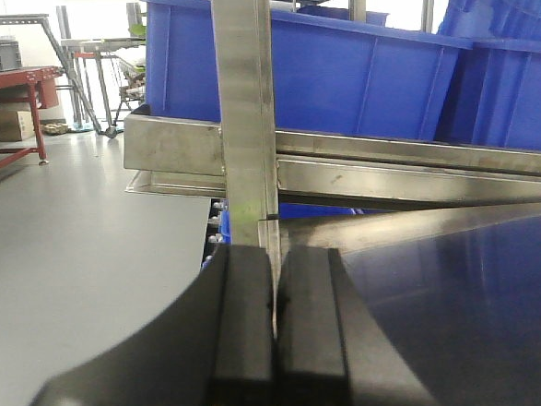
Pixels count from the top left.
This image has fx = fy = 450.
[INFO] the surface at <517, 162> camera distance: 62 centimeters.
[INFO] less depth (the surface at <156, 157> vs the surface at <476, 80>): The surface at <156, 157>.
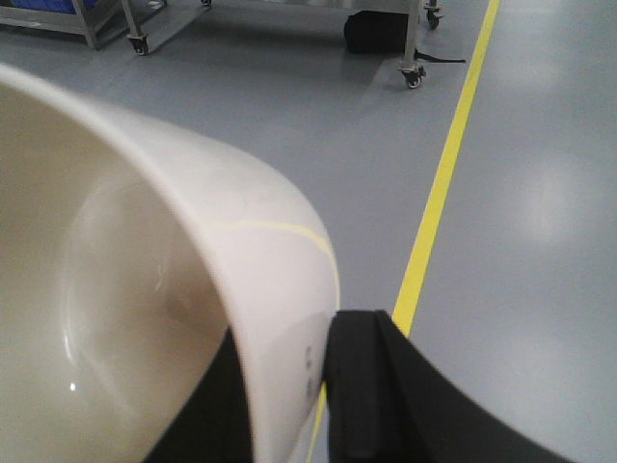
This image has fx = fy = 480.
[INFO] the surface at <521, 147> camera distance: 176 centimeters.
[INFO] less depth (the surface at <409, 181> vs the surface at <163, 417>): The surface at <163, 417>.
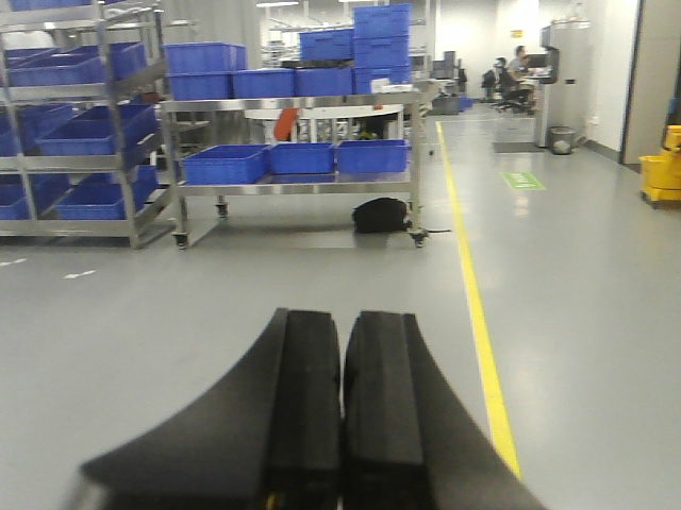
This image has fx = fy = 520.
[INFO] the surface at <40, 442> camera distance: 147 centimeters.
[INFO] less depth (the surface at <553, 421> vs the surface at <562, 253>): The surface at <553, 421>.
